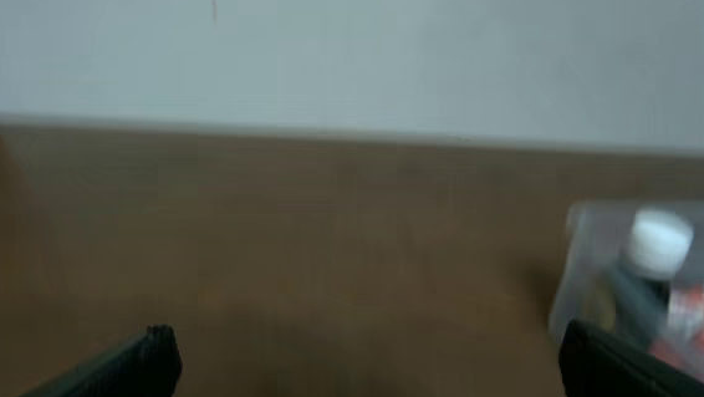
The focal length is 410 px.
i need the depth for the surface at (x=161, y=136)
59.5 cm
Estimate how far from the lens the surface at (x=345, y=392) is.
26.1 cm
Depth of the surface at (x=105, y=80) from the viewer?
57.9 cm
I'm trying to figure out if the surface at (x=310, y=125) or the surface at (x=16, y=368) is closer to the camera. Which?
The surface at (x=16, y=368)
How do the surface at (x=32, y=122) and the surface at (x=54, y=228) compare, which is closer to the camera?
The surface at (x=54, y=228)
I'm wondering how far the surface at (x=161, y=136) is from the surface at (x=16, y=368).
39.0 cm
